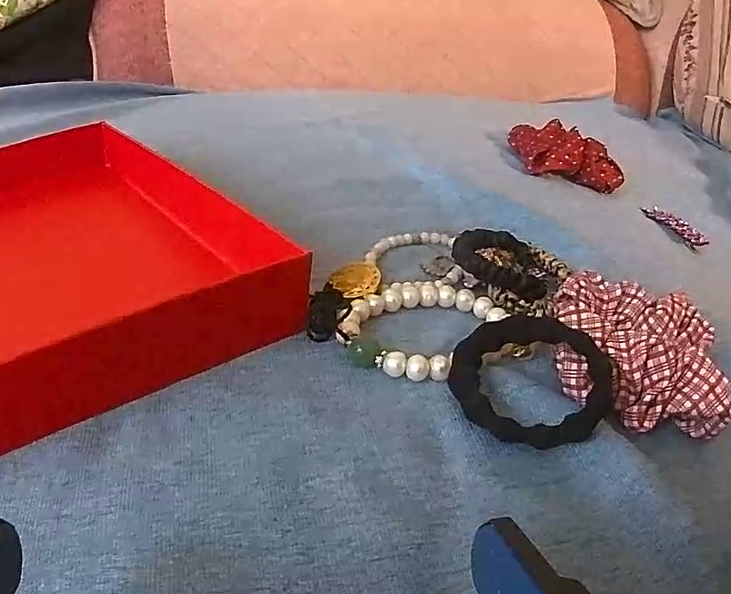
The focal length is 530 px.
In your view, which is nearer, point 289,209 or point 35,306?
point 35,306

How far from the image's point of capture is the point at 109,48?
0.56 m

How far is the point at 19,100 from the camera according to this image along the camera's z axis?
46.4 cm

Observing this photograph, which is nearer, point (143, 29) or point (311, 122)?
point (311, 122)

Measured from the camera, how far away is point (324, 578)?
0.412ft

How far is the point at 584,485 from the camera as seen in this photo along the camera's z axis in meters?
0.16

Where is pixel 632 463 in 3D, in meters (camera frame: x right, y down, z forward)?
(0.094, 0.052, 0.159)

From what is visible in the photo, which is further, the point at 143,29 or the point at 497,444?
the point at 143,29

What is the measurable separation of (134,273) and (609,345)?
20.9 cm

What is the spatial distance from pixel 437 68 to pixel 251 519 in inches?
25.01

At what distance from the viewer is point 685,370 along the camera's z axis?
7.03 inches

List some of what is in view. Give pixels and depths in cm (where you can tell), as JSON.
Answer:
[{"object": "pearl bracelet", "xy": [413, 300]}, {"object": "black hair tie", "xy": [528, 383]}, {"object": "blue blanket", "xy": [252, 568], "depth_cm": 12.5}, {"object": "red box", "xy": [10, 307], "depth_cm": 20.1}]

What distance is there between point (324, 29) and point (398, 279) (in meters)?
0.47

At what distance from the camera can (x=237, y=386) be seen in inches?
7.22

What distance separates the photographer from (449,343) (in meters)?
0.22

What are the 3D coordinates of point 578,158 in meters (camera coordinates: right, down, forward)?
(0.170, -0.110, 0.387)

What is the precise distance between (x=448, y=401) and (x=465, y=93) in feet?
1.89

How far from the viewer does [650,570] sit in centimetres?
13.3
